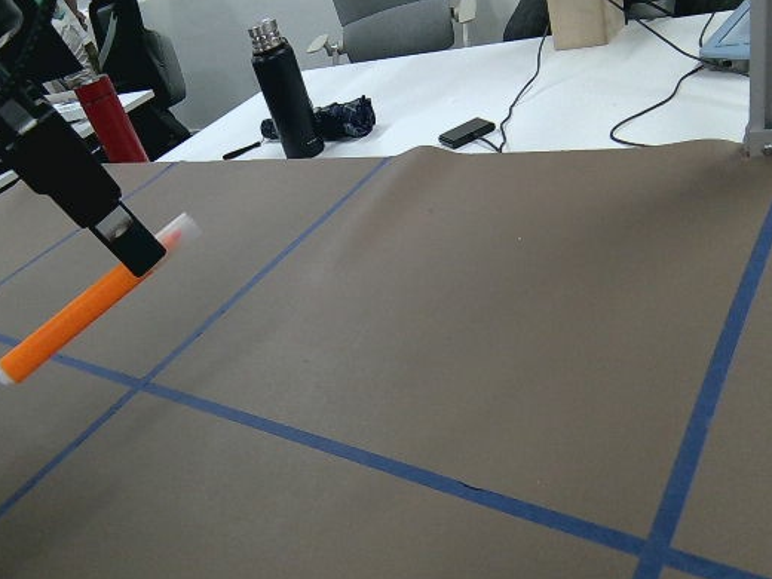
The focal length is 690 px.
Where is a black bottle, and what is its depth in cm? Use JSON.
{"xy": [275, 63], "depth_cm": 109.0}
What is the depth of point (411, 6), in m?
2.401
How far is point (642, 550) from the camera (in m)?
0.315
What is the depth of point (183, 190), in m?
0.933
